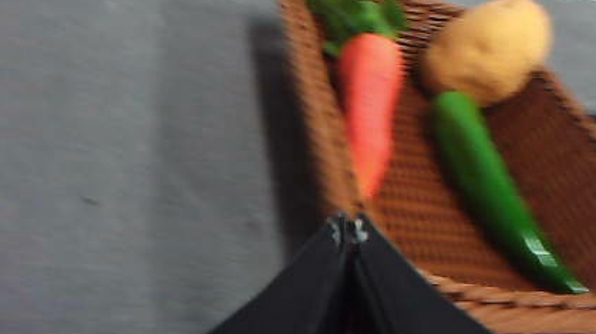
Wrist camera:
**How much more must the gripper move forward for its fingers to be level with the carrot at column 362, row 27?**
approximately 30.4 cm

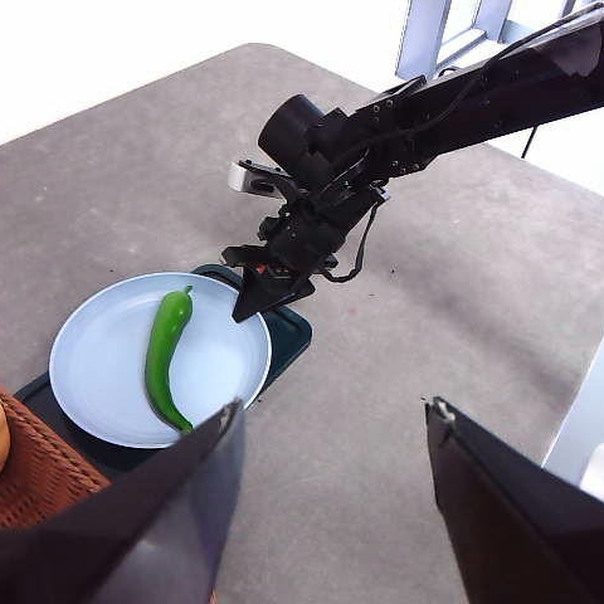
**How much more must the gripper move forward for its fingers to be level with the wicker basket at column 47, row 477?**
approximately 24.9 cm

